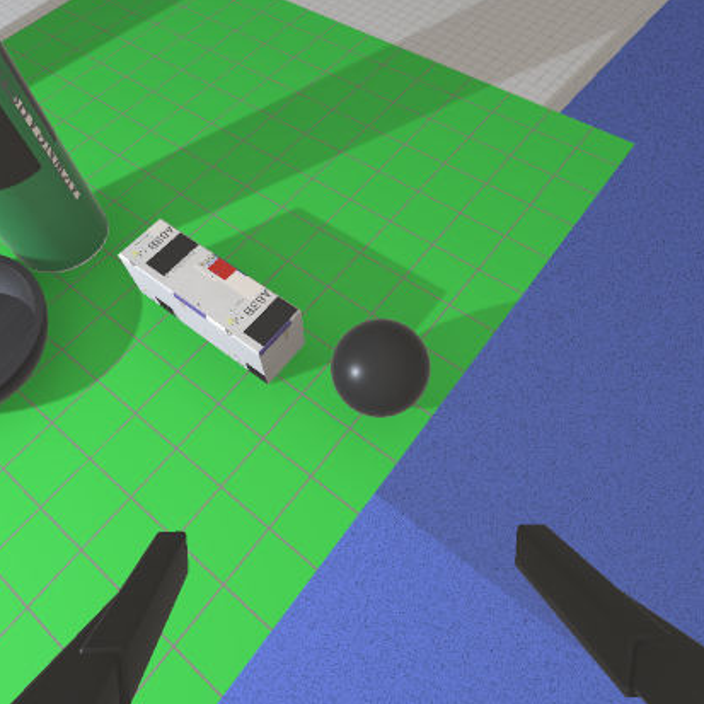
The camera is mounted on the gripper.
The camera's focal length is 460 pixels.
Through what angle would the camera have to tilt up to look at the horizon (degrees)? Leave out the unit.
61
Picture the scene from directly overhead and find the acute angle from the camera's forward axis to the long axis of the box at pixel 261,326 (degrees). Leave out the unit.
57
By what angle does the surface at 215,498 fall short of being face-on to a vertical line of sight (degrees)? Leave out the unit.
0
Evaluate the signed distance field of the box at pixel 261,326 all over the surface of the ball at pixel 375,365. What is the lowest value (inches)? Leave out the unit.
0.8
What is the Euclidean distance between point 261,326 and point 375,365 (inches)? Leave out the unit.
2.1
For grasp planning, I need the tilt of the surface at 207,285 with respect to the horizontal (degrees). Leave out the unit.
0
